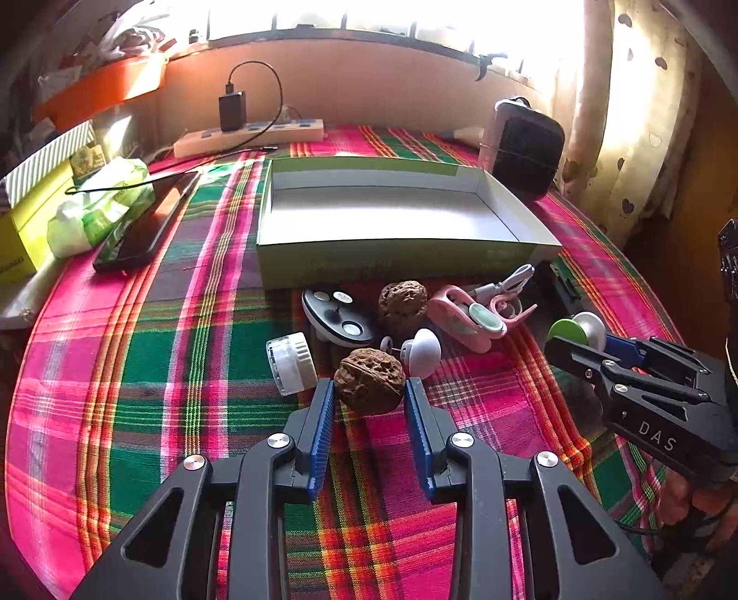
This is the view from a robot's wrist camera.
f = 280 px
Q1. If x-coordinates increased from the right edge toward the left edge, would the white cap at (x=291, y=362) have a lower x-coordinate than the white knob?
A1. No.

Q2. If the only one of the phone and the white cap at (x=291, y=362) left unmoved is the one nearest the lens, is the white cap at (x=291, y=362) left unmoved?
A2. Yes.

Q3. Pulling the phone to centre it in the picture: is the leading edge its left or right side?
A3. Right.

Q4. Does reaching the phone with the camera take a longer move than reaching the white cap at (x=291, y=362)?
A4. Yes.

Q5. If a scanner bar swept this photo starting at its right side, which would it pass over sooner, the white cap at (x=291, y=362) or the white knob?
A5. The white knob.

Q6. If the hand sits mid-frame, which side of it, left or right, has less room to spare because of the phone?
A6. Left.

